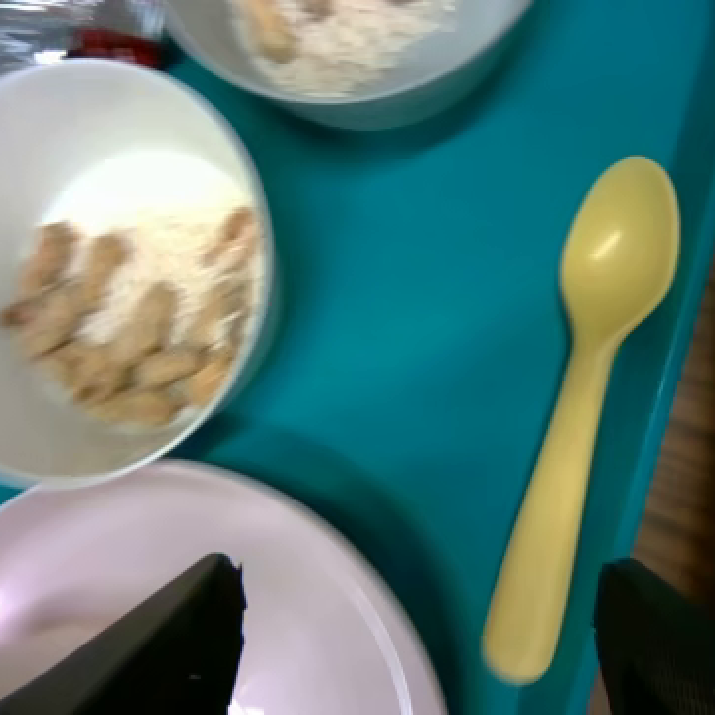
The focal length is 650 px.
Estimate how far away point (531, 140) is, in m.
0.213
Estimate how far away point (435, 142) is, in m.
0.217
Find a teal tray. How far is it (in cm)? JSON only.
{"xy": [386, 420], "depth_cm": 21.1}
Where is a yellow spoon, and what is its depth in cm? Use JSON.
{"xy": [624, 237], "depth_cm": 19.4}
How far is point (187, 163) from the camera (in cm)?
20.6
